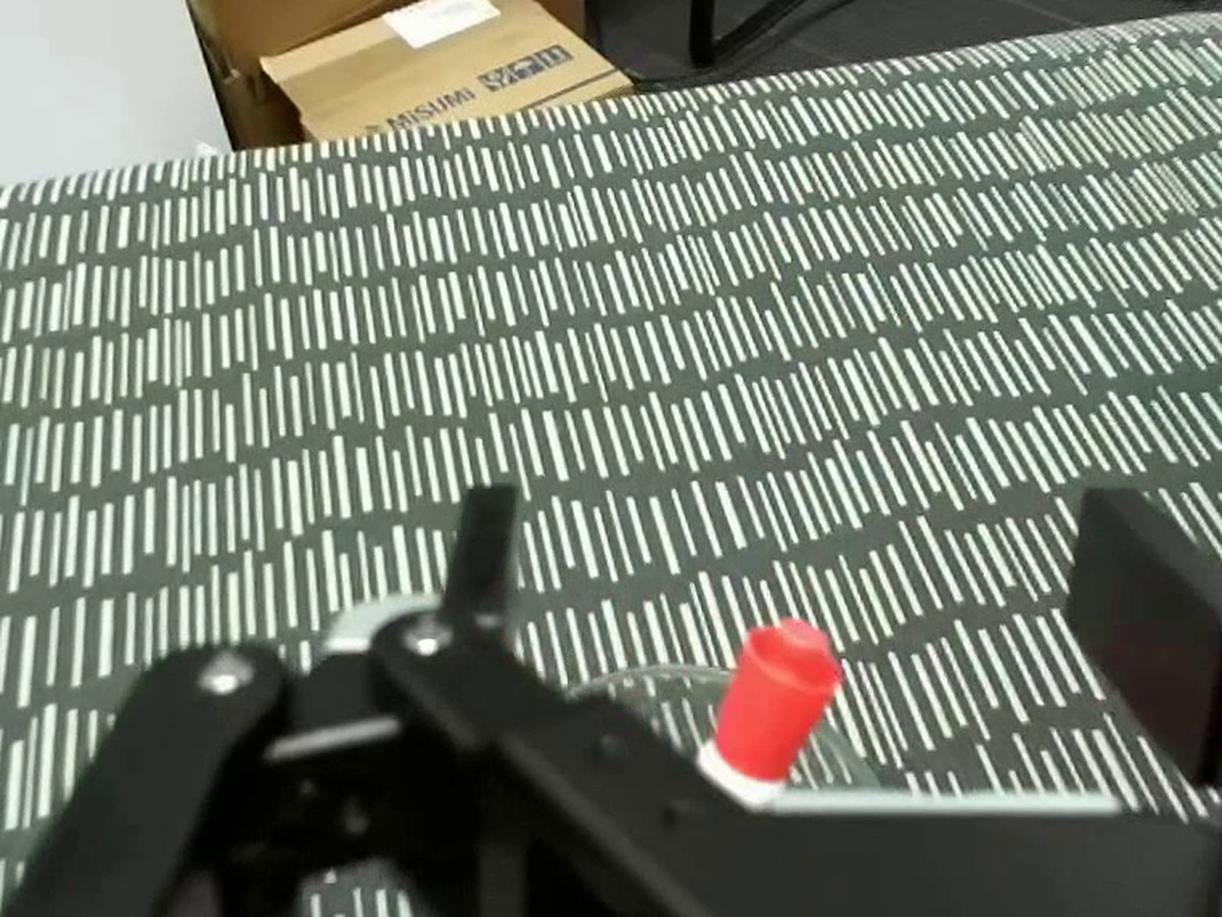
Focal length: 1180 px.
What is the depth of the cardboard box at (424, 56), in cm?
114.1
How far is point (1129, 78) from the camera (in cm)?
48.8
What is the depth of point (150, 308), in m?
0.42
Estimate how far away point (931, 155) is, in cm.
46.2
